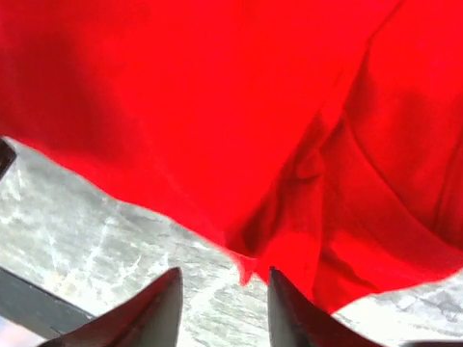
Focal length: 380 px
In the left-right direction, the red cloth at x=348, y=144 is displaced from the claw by 5 cm to the right.
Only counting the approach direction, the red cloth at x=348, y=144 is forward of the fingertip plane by 3 cm.
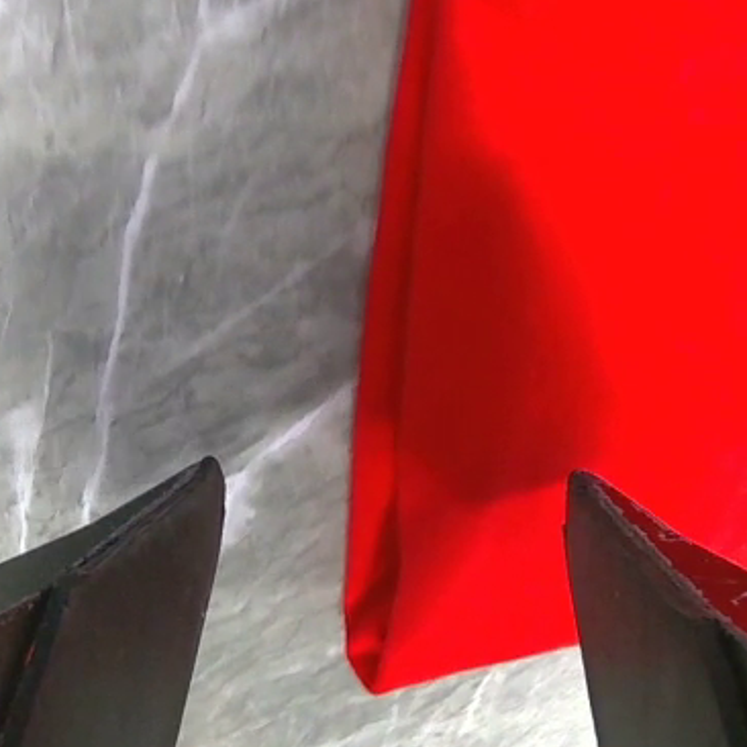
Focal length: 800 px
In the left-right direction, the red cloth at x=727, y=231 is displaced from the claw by 7 cm to the right.
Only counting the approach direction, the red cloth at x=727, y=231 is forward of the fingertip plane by 6 cm.
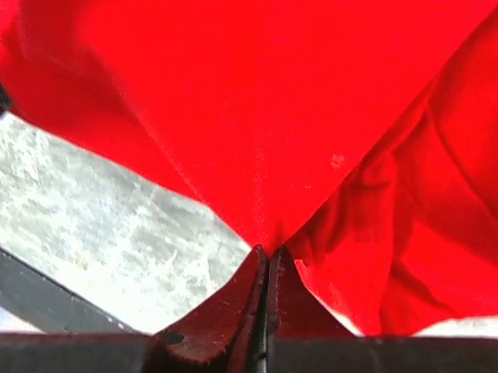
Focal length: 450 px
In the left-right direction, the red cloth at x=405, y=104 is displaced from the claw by 4 cm to the right.
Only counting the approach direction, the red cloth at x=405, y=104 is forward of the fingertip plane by 2 cm.
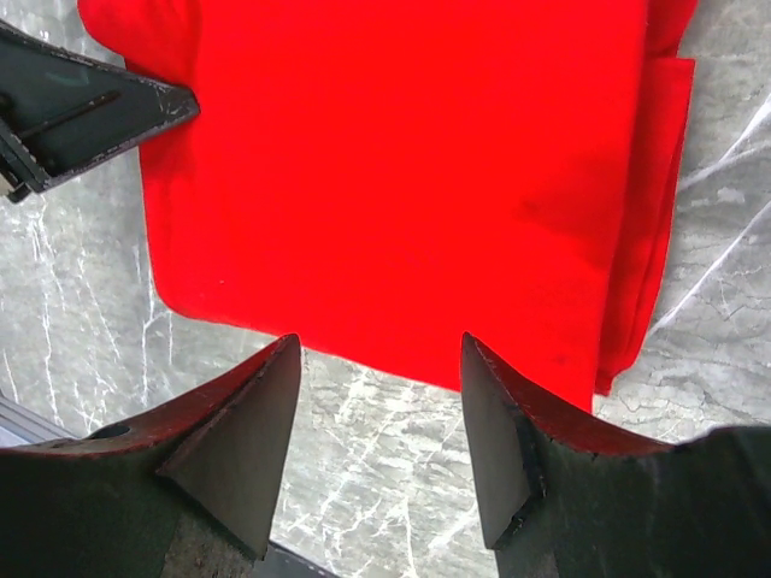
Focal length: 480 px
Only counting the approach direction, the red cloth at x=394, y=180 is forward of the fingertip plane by 9 cm.
